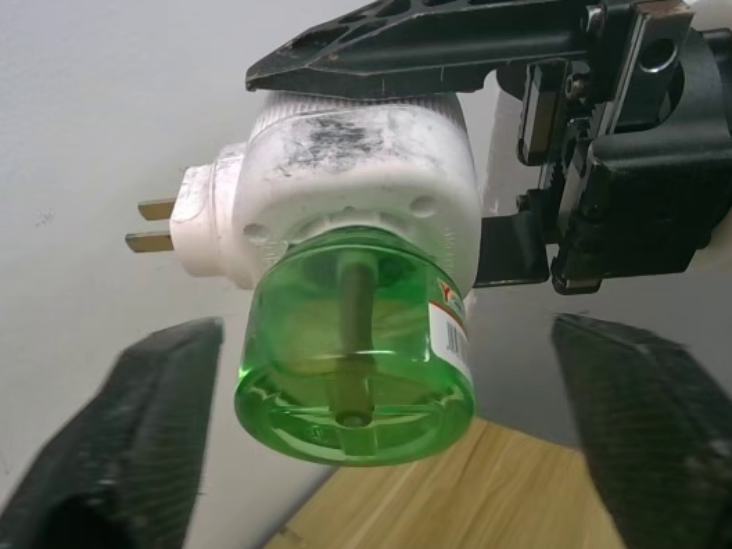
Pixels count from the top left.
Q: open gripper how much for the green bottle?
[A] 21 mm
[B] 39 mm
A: [B] 39 mm
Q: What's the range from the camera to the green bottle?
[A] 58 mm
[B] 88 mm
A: [B] 88 mm
